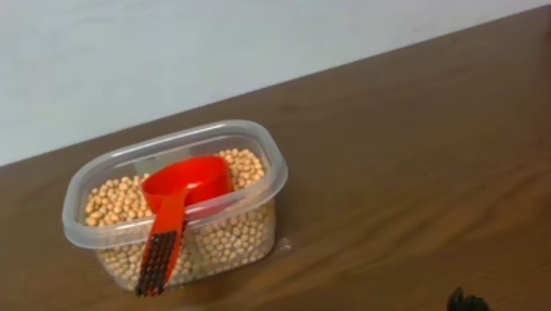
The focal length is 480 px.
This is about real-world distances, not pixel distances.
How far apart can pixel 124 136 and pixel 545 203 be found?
0.430m

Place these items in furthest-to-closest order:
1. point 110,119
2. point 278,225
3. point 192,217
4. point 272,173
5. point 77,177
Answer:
point 110,119 > point 278,225 > point 77,177 > point 272,173 > point 192,217

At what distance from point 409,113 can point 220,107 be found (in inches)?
8.67

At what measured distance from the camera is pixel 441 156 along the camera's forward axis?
43.3 centimetres

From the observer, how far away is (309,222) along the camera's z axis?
15.09 inches

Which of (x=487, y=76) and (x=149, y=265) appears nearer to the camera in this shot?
(x=149, y=265)

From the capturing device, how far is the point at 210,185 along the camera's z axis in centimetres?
33.5

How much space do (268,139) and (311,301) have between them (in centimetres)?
11.9

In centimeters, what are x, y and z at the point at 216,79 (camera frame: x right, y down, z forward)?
(-7.5, -9.4, 60.1)

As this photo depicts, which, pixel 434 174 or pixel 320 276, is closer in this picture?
pixel 320 276

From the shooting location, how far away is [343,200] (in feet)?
1.317

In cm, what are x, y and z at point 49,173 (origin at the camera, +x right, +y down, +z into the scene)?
(-26.2, 2.0, 52.8)

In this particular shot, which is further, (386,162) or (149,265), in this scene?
(386,162)

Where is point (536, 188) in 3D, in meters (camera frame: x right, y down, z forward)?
(0.185, 0.024, 0.380)

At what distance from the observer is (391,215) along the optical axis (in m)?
0.378

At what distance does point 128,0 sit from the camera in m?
0.529

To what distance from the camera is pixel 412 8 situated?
64.0 centimetres

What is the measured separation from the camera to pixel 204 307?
0.321 metres

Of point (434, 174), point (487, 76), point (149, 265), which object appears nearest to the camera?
point (149, 265)

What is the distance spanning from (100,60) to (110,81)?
0.091 ft

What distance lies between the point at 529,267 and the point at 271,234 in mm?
159

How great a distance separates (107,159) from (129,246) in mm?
100

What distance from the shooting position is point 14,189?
0.509 metres
